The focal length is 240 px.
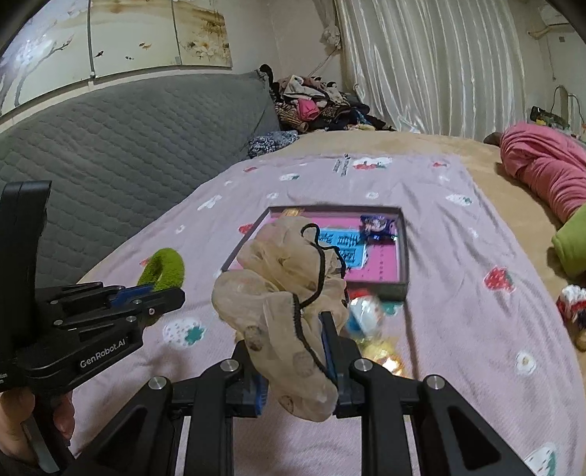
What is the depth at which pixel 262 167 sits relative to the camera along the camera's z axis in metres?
0.944

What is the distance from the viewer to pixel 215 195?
0.770 meters

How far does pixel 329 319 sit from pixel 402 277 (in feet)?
0.951

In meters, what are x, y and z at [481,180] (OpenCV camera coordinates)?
(0.634, -0.212, 0.612)

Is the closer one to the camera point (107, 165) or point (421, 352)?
point (421, 352)

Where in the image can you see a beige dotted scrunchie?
[283, 293]

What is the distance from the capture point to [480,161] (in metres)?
0.794

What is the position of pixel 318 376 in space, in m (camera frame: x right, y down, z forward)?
(0.008, 0.041, 0.063)

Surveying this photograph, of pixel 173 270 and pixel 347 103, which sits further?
pixel 347 103

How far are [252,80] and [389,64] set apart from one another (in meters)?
1.443

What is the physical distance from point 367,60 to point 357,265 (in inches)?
98.16

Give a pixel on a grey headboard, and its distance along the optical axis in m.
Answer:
(104, 148), 0.579 m

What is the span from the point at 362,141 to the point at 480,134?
1.973m

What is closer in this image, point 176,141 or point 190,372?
point 190,372

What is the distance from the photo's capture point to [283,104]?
1.764 meters

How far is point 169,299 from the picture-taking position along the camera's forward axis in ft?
0.552

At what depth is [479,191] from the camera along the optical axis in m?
0.522

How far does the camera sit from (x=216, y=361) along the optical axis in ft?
0.879

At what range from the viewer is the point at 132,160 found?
0.690 meters
